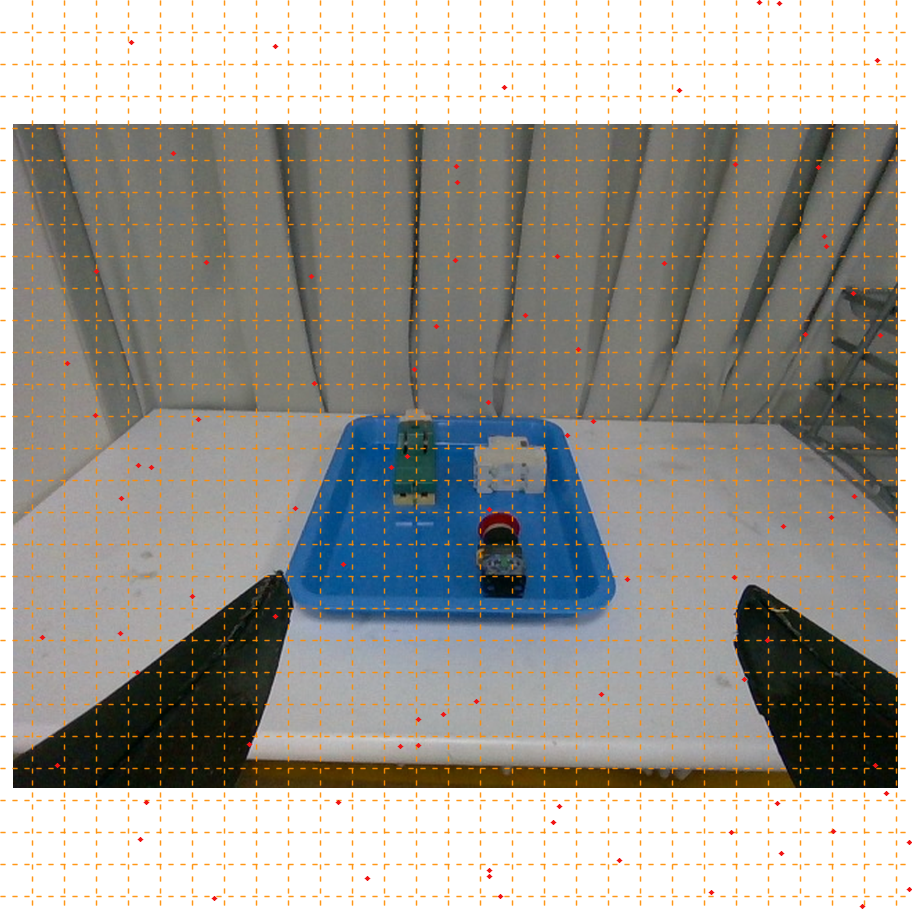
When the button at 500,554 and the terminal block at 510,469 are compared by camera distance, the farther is the terminal block.
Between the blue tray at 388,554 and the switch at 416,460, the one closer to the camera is the blue tray.
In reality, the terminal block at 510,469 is seventy-five millimetres wide.
